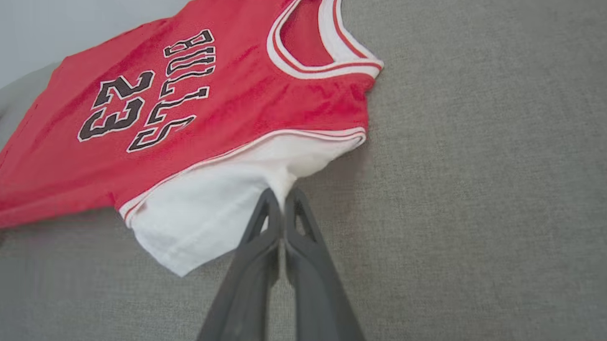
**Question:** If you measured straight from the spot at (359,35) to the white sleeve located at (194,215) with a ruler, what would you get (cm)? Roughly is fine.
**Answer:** 20cm.

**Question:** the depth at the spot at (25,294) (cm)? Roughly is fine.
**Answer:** 24cm.

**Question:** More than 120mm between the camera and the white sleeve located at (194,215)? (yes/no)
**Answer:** Yes.

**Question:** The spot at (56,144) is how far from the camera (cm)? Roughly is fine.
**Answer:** 31cm.

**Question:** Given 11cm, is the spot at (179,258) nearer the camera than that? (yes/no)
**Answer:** No.

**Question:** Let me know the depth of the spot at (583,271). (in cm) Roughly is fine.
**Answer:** 14cm.

